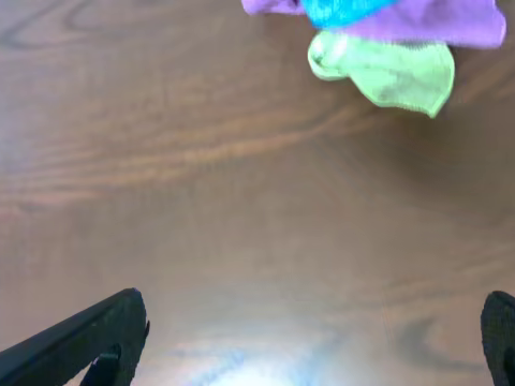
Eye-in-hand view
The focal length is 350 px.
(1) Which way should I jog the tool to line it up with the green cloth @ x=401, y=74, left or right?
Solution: right
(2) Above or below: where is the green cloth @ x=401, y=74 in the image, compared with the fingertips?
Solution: above
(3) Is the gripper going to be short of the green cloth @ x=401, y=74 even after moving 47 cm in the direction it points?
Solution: no
